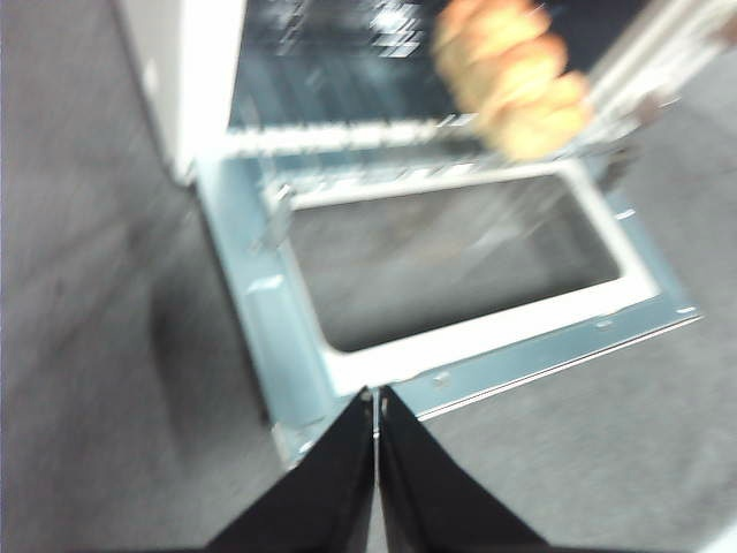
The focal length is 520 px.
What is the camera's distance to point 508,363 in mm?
273

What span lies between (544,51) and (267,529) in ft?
0.876

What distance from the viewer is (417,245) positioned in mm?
349

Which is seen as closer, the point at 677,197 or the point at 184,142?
the point at 184,142

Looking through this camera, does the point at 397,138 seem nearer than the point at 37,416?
No

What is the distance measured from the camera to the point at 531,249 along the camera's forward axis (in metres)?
0.384

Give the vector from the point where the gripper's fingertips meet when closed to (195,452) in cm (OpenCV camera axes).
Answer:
(-8.6, 5.2, 12.2)

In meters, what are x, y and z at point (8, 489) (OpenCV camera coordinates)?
(-0.152, 0.087, 0.215)

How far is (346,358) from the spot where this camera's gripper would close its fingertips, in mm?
120

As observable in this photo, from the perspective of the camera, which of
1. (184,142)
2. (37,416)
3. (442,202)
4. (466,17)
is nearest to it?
(37,416)

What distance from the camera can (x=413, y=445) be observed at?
0.326 feet

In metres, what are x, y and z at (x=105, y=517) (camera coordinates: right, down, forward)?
(-0.115, 0.102, 0.222)

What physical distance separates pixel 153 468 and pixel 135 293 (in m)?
0.088

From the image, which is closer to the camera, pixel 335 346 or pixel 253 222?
pixel 253 222

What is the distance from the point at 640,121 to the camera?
0.398 m

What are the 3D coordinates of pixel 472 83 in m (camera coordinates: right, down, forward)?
(0.052, -0.106, 0.288)

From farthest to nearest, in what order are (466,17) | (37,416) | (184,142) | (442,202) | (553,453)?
1. (442,202)
2. (553,453)
3. (466,17)
4. (184,142)
5. (37,416)

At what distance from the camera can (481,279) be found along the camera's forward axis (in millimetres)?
355

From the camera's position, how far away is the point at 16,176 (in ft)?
0.912

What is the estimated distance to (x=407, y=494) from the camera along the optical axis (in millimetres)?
86

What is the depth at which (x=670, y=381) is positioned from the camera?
371 millimetres

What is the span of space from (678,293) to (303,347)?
26.7cm

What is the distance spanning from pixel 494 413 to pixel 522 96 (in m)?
0.179

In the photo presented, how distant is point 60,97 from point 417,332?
0.830 ft

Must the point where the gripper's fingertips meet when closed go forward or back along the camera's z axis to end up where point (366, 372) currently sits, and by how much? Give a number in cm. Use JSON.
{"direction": "forward", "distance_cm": 11.9}

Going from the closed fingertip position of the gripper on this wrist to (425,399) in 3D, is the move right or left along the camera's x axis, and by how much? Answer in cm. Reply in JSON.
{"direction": "right", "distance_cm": 2.2}

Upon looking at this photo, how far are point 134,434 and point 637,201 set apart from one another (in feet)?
1.388
